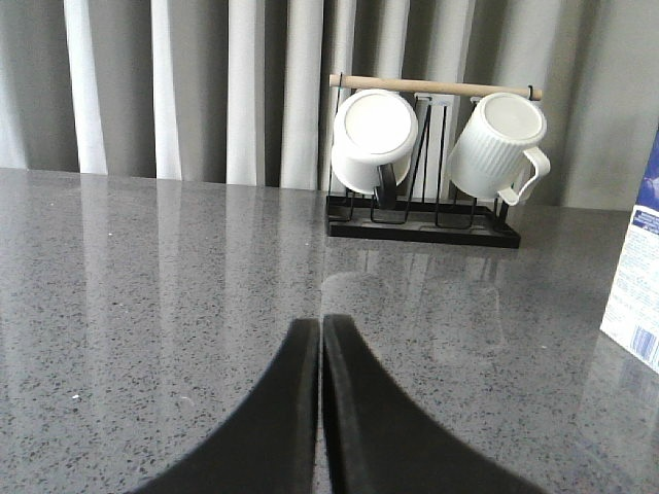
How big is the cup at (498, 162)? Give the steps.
Real size ≈ 11.6 cm
Edges: (480, 198), (531, 103)
Size in pixels = √((531 - 480)² + (198 - 103)²) = 108 px
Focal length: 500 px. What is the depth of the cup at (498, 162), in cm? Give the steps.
Depth = focal length × real size / size in pixels = 500 × 11.6 / 108 = 53.7 cm
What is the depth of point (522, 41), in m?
0.711
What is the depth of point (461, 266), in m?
0.526
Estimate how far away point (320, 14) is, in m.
0.699
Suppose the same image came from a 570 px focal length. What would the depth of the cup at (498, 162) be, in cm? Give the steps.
Depth = focal length × real size / size in pixels = 570 × 11.6 / 108 = 61.2 cm
